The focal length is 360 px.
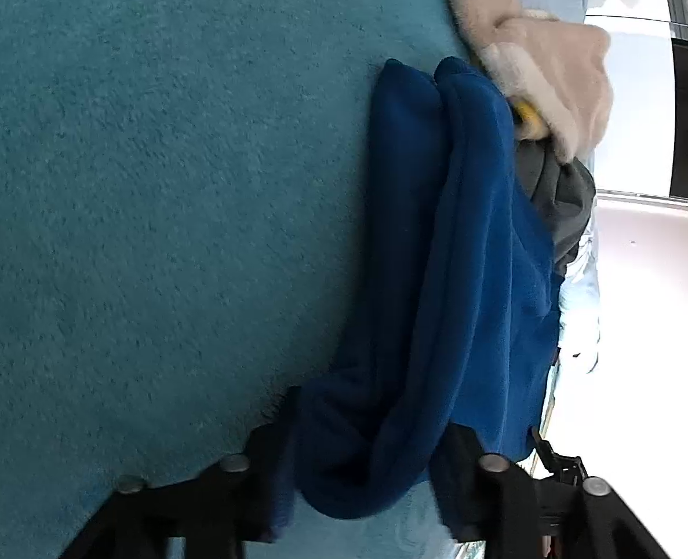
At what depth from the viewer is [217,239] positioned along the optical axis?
94 mm

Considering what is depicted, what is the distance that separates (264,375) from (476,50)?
25.6cm

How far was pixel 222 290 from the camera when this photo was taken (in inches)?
3.79

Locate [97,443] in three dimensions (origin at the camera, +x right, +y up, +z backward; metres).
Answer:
(-0.062, -0.039, -0.065)

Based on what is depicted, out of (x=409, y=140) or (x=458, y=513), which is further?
(x=409, y=140)

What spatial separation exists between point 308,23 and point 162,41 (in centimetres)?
6.1

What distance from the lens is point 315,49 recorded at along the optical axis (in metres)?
0.113

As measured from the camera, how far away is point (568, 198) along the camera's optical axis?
0.297 m

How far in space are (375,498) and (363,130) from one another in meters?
0.138

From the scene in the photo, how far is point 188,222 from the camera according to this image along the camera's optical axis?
0.086 m

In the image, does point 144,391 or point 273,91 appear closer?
point 144,391

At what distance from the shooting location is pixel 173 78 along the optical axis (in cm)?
7.5

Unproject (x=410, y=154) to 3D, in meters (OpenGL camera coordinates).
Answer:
(0.026, 0.050, -0.134)

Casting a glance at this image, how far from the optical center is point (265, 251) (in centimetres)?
10.8

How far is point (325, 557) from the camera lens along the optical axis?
144 mm

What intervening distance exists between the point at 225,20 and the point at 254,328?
9.7 cm

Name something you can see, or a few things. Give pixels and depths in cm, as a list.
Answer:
- blue fleece garment (465, 266): 10.5 cm
- beige fluffy garment (534, 64): 22.5 cm
- teal carpet (130, 197): 7.2 cm

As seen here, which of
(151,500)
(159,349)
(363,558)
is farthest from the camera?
(363,558)
